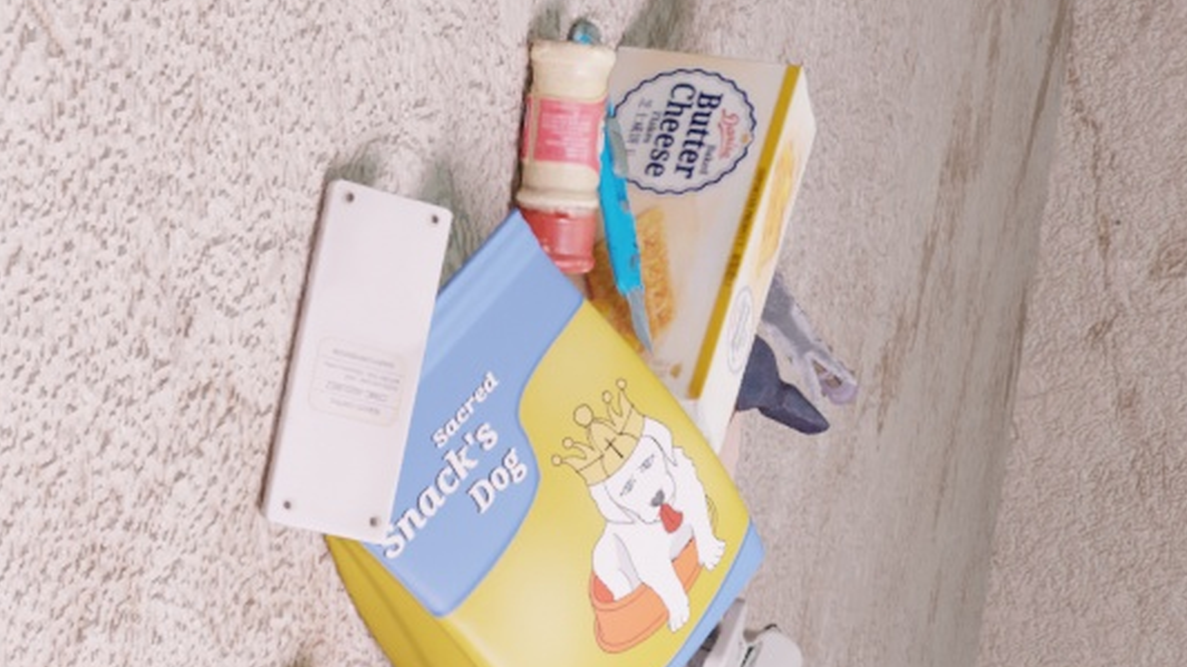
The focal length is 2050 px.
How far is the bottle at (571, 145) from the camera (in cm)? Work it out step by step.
Opposite edges: (580, 41), (559, 270)
Physical size ≈ 10.9 cm
Size in pixels = √((580 − 559)² + (270 − 41)²) = 230 px
Depth = focal length × physical size / size in pixels = 2050 × 10.9 / 230 = 97.2 cm
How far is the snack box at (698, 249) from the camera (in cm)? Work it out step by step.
Opposite edges: (764, 62), (718, 449)
Physical size ≈ 20.1 cm
Size in pixels = √((764 − 718)² + (449 − 62)²) = 390 px
Depth = focal length × physical size / size in pixels = 2050 × 20.1 / 390 = 105.7 cm
